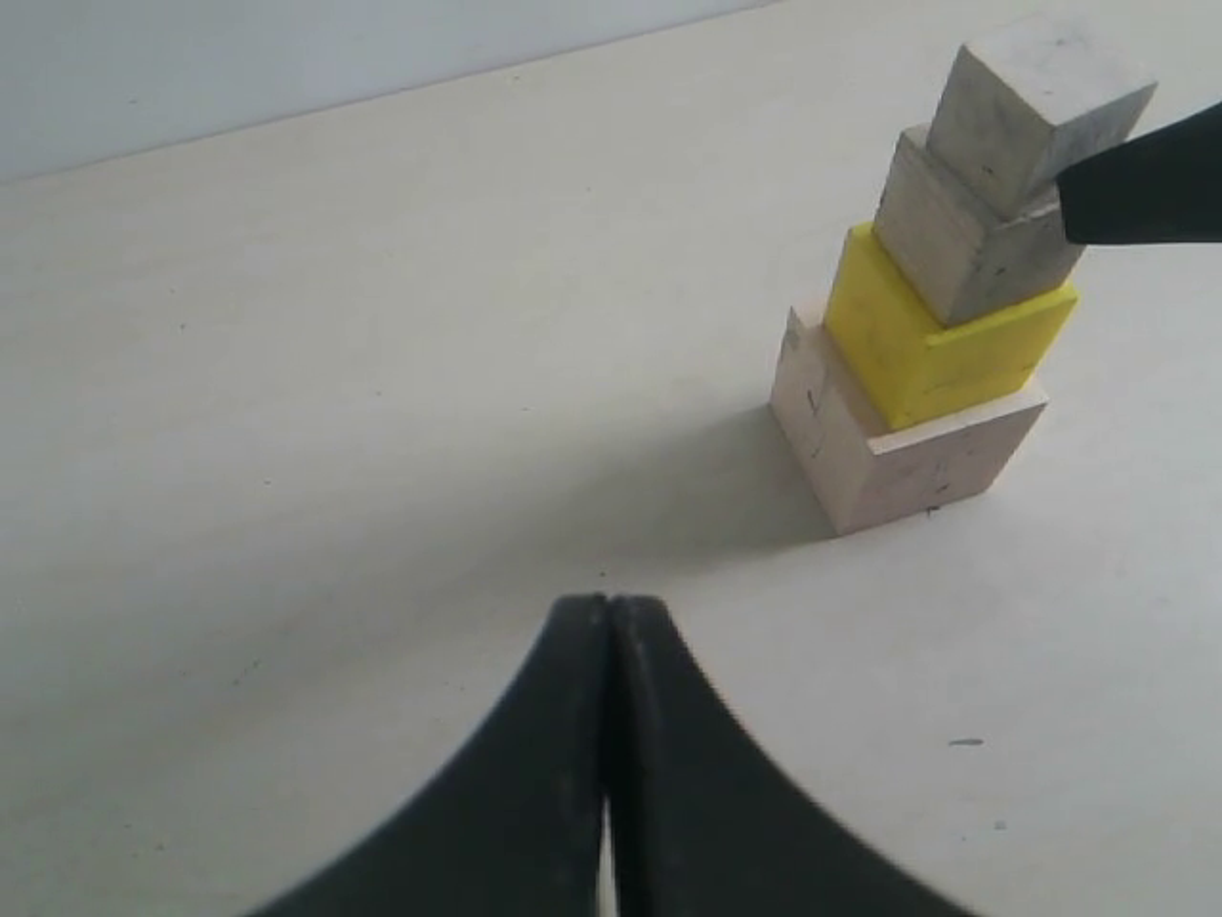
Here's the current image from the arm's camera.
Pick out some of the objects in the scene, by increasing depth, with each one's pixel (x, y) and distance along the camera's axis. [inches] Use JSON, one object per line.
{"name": "gray block", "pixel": [1028, 100], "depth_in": 10.2}
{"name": "gray block", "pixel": [967, 262], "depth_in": 11.9}
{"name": "yellow block", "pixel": [915, 369], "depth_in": 13.4}
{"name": "light pink block", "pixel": [863, 474], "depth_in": 15.2}

